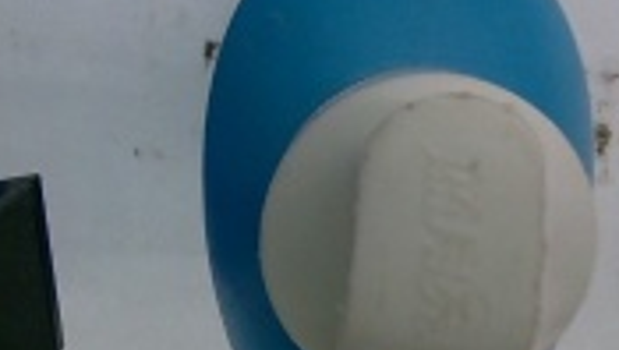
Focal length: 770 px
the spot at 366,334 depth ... 69 mm
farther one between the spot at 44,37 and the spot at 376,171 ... the spot at 44,37
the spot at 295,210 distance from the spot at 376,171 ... 12 mm
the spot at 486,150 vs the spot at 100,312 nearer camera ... the spot at 486,150
